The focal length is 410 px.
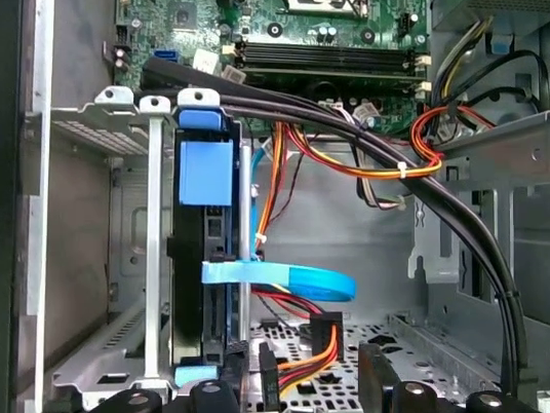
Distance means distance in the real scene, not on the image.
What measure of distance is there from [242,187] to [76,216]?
12.6cm

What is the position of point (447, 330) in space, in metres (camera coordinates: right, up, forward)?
(0.127, -0.091, 0.296)

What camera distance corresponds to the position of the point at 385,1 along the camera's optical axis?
32.1cm

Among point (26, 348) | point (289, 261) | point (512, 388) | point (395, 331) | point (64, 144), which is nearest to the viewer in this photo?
point (26, 348)

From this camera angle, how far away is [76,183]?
24.7cm

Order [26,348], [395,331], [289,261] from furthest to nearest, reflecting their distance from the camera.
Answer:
[289,261], [395,331], [26,348]

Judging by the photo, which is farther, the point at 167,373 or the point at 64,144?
the point at 64,144

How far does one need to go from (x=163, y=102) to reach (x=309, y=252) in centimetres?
19.5

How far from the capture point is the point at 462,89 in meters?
0.31

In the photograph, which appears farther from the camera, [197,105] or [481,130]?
[481,130]

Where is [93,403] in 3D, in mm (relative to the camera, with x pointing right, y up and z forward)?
(-71, -77, 161)

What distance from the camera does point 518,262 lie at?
217mm

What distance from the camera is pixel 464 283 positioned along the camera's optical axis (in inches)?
12.54

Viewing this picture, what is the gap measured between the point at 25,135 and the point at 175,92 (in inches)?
4.08

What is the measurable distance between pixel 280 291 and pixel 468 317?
0.14 metres

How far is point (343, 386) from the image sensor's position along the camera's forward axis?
18.6 centimetres

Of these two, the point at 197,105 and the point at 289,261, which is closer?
the point at 197,105

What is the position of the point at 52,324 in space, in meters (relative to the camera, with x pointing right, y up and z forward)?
(-0.110, -0.058, 0.202)

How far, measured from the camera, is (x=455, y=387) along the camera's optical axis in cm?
20.8

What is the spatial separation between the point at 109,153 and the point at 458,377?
10.45 inches

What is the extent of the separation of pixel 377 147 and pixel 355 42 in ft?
0.38

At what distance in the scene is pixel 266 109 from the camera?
0.24 m

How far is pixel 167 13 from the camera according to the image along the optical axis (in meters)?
0.30
